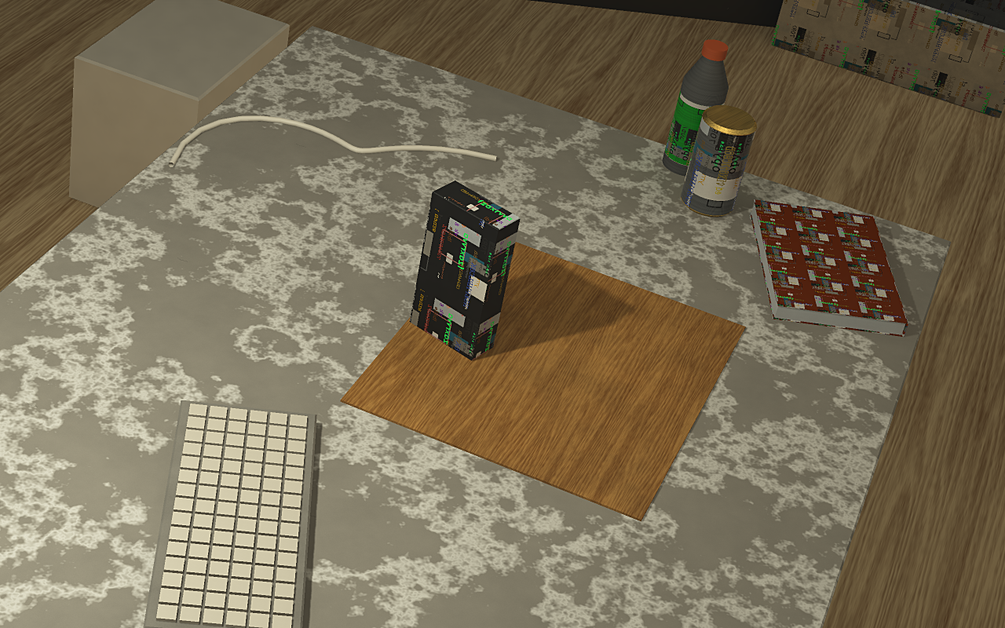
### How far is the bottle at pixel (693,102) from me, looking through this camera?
2.22 meters.

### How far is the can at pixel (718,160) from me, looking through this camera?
2.16 meters.

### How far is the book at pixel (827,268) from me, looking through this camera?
2.12 meters.

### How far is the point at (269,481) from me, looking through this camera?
1.66 meters.

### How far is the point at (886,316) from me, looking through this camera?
2.06 meters.

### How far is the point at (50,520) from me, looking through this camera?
1.60 meters.

